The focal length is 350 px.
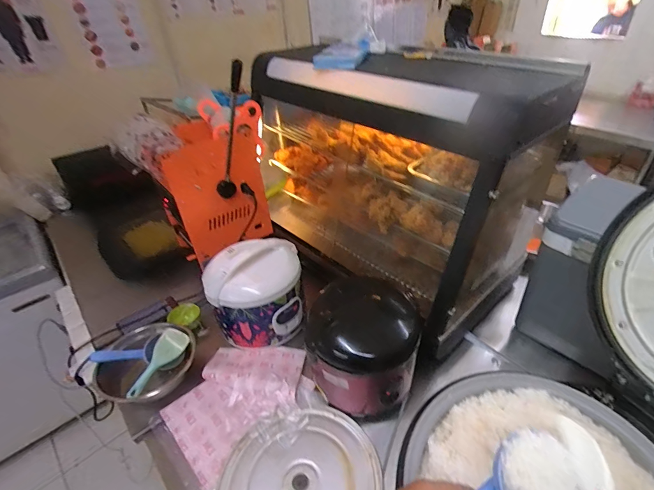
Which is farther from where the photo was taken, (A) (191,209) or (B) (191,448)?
(A) (191,209)

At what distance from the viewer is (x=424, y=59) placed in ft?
3.40

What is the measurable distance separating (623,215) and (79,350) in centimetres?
141.2

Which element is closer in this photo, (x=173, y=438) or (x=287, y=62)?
(x=173, y=438)

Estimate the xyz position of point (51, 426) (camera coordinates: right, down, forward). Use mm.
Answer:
(-1380, 916, 1866)

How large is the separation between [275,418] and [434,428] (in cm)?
45.6

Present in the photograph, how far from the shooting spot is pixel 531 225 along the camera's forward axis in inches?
41.88

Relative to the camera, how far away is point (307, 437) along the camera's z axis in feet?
2.62

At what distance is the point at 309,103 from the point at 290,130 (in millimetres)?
288

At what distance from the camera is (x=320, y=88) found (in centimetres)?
107.3

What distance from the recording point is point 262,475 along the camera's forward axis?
749 millimetres

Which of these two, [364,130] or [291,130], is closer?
[364,130]

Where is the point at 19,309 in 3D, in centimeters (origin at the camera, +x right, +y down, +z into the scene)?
(-126.6, 27.1, 155.8)

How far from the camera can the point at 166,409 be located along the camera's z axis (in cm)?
90.5

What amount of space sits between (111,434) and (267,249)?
1536mm

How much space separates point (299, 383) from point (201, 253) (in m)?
0.56

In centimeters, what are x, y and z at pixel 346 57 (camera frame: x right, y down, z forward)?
(5.9, -55.1, 105.1)

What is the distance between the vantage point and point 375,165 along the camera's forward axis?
927 millimetres

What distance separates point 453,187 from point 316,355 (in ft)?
1.65

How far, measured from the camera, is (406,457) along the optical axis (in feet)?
1.51

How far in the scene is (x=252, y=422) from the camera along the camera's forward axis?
2.770 ft

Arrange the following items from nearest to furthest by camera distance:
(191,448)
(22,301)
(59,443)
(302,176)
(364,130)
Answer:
(191,448) → (364,130) → (302,176) → (22,301) → (59,443)

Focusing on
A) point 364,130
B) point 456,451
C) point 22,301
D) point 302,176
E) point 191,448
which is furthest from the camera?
point 22,301
